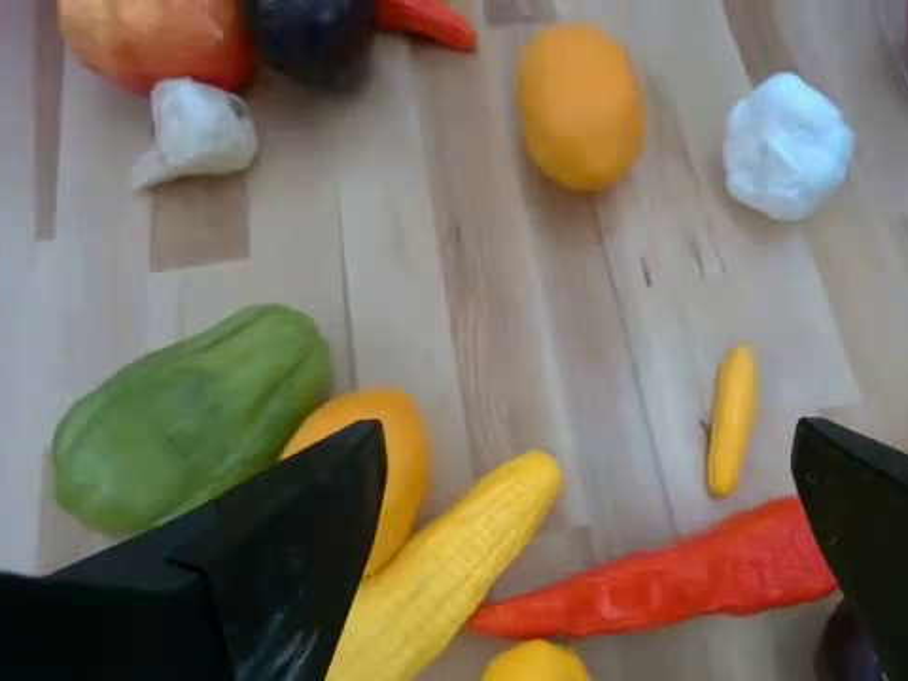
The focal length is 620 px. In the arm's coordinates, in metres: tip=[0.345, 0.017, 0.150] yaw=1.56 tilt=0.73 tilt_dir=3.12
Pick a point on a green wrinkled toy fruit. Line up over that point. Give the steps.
Green wrinkled toy fruit: pixel (188, 422)
Where the gripper would land: (557, 525)
Gap right in the picture: about -0.128 m
Gap up in the picture: about 0.029 m
Picture right, in the arm's axes = (cos(yaw), sin(yaw)) = (cos(1.56), sin(1.56)) = (0.011, 1.000)
Picture up, in the arm's axes = (-sin(yaw), cos(yaw)) = (-1.000, 0.011)
Move = gap right * picture right + gap up * picture up = -0.128 * (0.011, 1.000) + 0.029 * (-1.000, 0.011) = (-0.030, -0.128) m
Goal = tip + move = (0.345, 0.017) + (-0.030, -0.128) = (0.315, -0.111) m
Distance to move = sqrt((-0.030)^2 + (-0.128)^2) = 0.131 m
Lined up before moving (within 0.02 m)? 0.131 >= 0.02, so no
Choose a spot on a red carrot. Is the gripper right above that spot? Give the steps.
Red carrot: pixel (746, 568)
Where the gripper would land: (557, 525)
Gap right in the picture: about 0.066 m
Gap up in the picture: about -0.018 m
Picture right, in the arm's axes = (cos(yaw), sin(yaw)) = (cos(1.56), sin(1.56)) = (0.011, 1.000)
Picture up, in the arm's axes = (-sin(yaw), cos(yaw)) = (-1.000, 0.011)
Move = gap right * picture right + gap up * picture up = 0.066 * (0.011, 1.000) + (-0.018) * (-1.000, 0.011) = (0.019, 0.066) m
Goal = tip + move = (0.345, 0.017) + (0.019, 0.066) = (0.364, 0.083) m
Distance to move = sqrt(0.019^2 + 0.066^2) = 0.069 m
Lined up (within 0.02 m)? 0.069 >= 0.02, so no
